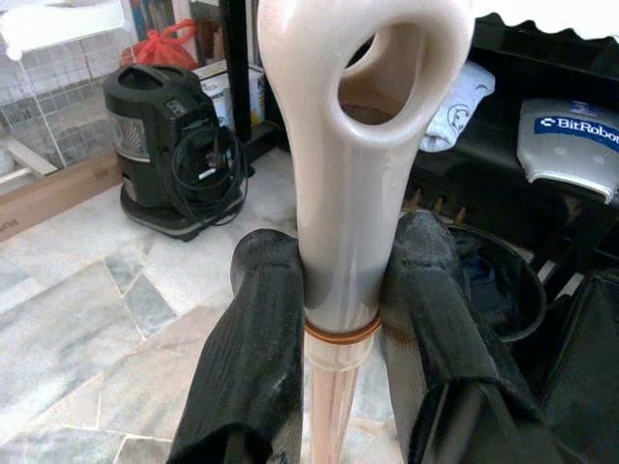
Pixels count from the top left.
The z-distance from the camera to the black vacuum at pixel (170, 145) is 952mm.
The width across the black vacuum at pixel (170, 145) works out to 320mm.
Lengthwise, the black vacuum at pixel (170, 145) comes in at around 463mm.
